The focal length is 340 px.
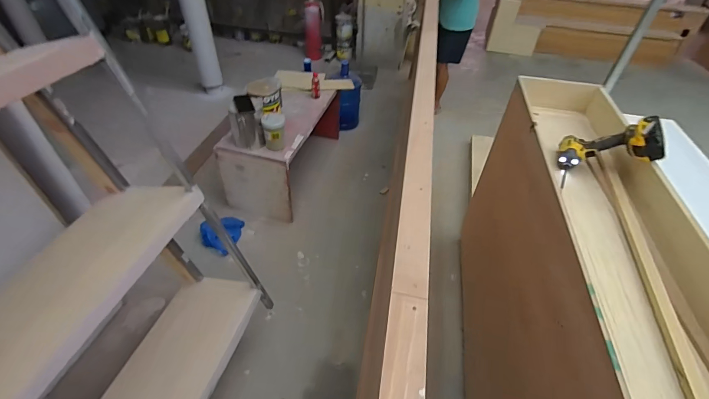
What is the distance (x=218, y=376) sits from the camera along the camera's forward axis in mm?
1073

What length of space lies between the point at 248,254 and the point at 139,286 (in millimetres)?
483

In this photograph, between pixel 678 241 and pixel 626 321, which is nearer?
pixel 626 321

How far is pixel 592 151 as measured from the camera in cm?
98.8

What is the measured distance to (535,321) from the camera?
0.785m

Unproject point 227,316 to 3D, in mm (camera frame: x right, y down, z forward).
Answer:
(-463, 427, 1243)

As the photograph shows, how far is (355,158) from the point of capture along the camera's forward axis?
8.323ft

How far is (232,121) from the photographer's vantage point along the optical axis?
1.557m

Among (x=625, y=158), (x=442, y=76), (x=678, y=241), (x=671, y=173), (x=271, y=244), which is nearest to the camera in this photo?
(x=678, y=241)

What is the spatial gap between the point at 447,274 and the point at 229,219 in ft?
3.767

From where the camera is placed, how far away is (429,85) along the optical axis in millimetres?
1285

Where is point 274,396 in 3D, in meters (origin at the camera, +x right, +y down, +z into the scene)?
(-0.305, 0.752, 1.300)

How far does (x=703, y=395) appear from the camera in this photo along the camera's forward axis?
57.1 cm

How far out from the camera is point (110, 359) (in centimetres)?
142.7

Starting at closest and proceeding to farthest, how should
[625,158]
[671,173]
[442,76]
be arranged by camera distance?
[625,158], [671,173], [442,76]

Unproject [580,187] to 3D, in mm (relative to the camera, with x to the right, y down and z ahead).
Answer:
(646, -34, 973)

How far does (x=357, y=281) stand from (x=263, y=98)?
3.257 ft

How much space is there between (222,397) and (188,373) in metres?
0.182

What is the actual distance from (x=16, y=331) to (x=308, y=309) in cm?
98.8

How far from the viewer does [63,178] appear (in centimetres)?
135.6

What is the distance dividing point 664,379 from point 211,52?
273.2cm

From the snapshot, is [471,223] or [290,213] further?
[290,213]
